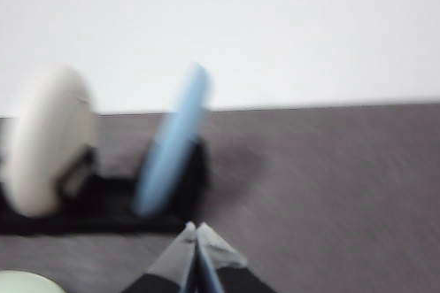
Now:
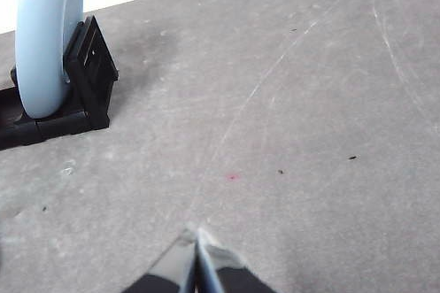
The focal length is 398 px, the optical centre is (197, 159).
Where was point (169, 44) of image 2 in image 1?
[259, 165]
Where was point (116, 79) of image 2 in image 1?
[208, 188]
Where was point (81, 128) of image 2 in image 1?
[172, 233]
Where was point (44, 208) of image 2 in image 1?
out of view
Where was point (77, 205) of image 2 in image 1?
out of view
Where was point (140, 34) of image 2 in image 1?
[234, 147]
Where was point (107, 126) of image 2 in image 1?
hidden
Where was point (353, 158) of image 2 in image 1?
out of view
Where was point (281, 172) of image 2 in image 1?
out of view
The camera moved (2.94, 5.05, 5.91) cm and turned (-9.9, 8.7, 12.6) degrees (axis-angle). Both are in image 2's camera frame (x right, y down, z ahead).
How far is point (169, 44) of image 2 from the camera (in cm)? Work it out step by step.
Match in image 1: (259, 165)
Lens distortion: small
With the camera's turn undone = (259, 165) rotated by (9.9, -8.7, -12.6) degrees = (191, 89)
Shift in y = 89 - 44 = 45 px
Pixels from centre = 89 - 159 = -70 px
Depth = (focal length * move down - pixels from centre * move ahead) / shift = (398 * 5.05 - (-70) * 5.91) / 45 = (2009.9 - (-413.7)) / 45 = 2423.6 / 45 = 53.9 cm
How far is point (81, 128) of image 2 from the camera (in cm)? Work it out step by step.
Match in image 1: (172, 233)
Lens distortion: small
With the camera's turn undone = (172, 233) rotated by (9.9, -8.7, -12.6) degrees = (121, 175)
Shift in y = 175 - 128 = 47 px
Pixels from centre = 175 - 159 = 16 px
Depth = (focal length * move down - pixels from centre * move ahead) / shift = (398 * 5.05 - 16 * 5.91) / 47 = (2009.9 - 94.56) / 47 = 1915.34 / 47 = 40.8 cm
